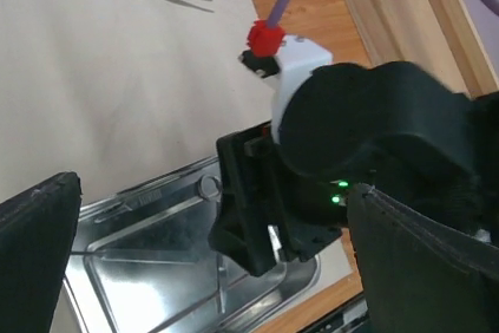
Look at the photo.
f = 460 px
left or right from the jaws to the shiny rectangular steel tray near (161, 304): Left
the shiny rectangular steel tray range from camera: 41.5 centimetres
